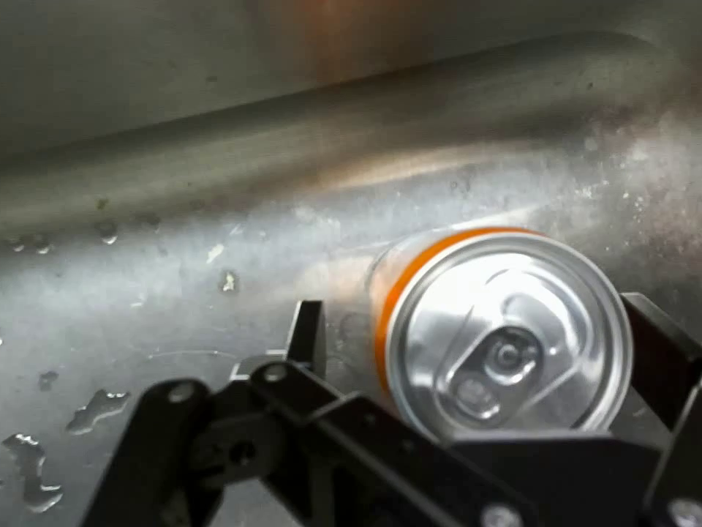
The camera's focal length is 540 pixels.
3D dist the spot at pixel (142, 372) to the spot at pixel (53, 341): 3.5 centimetres
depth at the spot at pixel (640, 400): 19.6 centimetres
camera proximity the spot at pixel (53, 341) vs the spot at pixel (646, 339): the spot at pixel (646, 339)
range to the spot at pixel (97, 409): 20.6 centimetres
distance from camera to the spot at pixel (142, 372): 20.5 centimetres
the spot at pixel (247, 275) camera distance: 20.5 centimetres
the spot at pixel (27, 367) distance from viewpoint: 20.5 centimetres
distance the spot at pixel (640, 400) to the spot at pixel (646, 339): 7.0 centimetres
